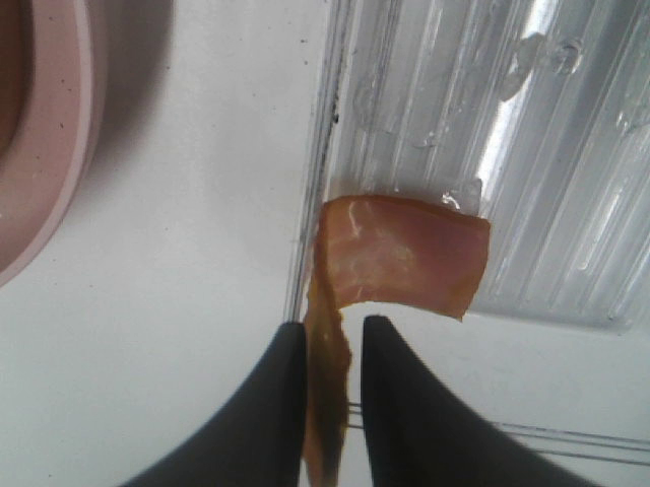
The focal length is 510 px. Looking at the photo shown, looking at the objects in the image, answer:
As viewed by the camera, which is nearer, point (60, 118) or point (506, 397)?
point (60, 118)

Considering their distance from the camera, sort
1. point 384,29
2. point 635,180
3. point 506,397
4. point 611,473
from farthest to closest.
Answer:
point 611,473 → point 506,397 → point 635,180 → point 384,29

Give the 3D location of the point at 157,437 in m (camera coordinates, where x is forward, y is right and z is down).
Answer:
(0.234, -0.076, 0.098)

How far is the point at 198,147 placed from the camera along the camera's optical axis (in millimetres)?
166

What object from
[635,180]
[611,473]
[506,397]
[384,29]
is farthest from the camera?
[611,473]

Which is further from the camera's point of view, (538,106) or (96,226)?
(96,226)

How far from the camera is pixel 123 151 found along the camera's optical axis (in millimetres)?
167

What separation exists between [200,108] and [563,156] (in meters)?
0.117

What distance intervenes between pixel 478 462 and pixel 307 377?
4.6cm

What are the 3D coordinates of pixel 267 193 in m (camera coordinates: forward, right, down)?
(0.172, -0.019, -0.010)

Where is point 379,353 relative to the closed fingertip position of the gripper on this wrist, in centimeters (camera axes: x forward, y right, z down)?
(-2.2, 1.0, -0.6)

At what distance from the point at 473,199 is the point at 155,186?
108mm

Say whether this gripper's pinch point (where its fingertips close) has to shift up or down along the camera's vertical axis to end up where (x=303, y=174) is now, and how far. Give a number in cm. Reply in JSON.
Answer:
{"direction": "up", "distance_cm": 4.8}

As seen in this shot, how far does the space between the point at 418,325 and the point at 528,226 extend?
0.056m

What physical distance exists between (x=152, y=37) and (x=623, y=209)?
0.161 metres

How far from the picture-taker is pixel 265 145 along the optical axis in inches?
6.46

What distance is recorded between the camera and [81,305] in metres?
0.198

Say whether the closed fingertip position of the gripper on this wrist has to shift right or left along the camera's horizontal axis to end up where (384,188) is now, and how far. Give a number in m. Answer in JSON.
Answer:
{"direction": "right", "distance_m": 0.020}

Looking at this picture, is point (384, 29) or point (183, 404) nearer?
point (384, 29)

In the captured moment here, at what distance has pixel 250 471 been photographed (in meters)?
0.063

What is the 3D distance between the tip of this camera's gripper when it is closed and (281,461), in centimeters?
5.5

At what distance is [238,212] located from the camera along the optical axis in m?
0.177

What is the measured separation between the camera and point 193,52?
151 mm

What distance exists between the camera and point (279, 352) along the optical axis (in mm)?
99

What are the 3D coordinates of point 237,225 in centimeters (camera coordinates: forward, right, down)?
(17.9, -3.1, 0.1)

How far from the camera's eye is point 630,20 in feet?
0.478
